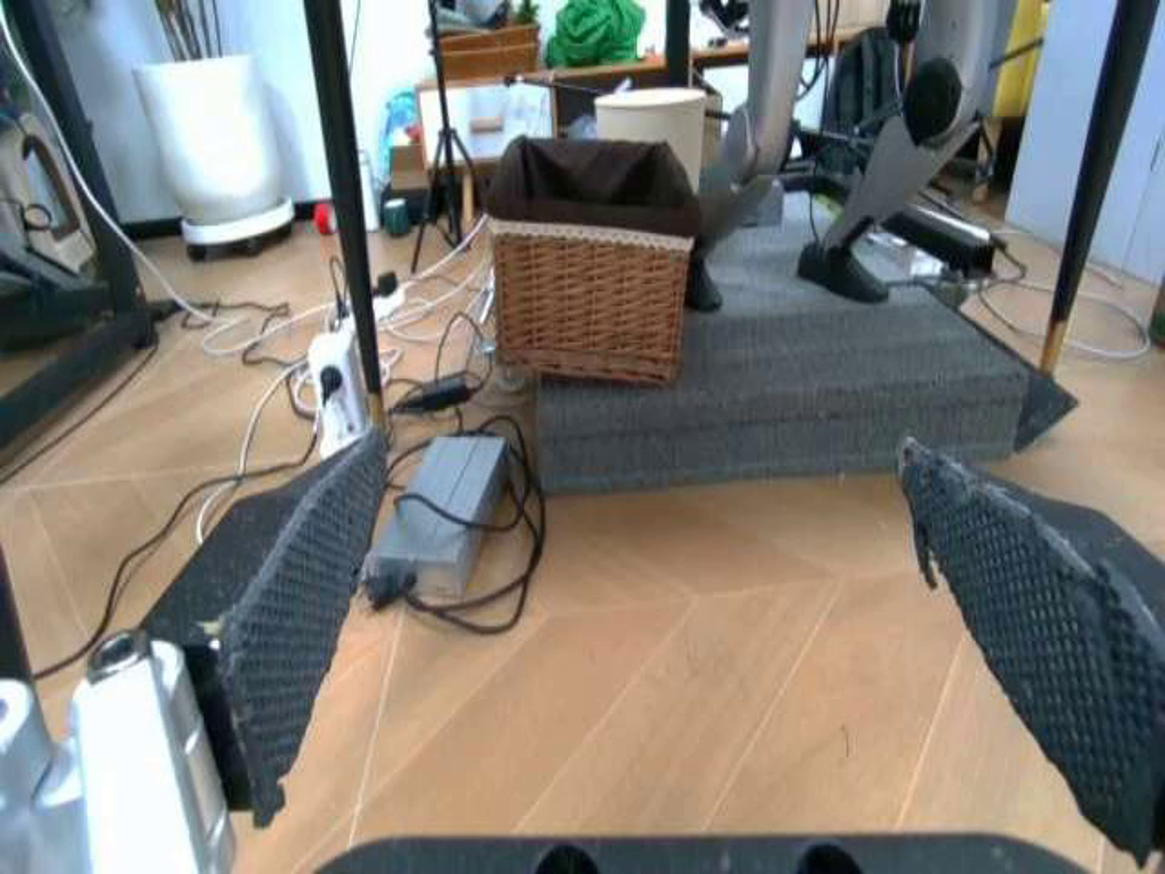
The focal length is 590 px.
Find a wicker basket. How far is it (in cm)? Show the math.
Location: (588, 295)
Endpoints: (500, 294), (681, 310)
Span in pixels = √((681 − 500)² + (310 − 294)²) = 182 px
Actual span ≈ 27.5 cm
Depth = focal length × actual span / span in pixels = 590 × 27.5 / 182 = 89.1 cm
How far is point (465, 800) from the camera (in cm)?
58.7
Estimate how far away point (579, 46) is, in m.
2.026
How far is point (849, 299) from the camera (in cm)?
112.3
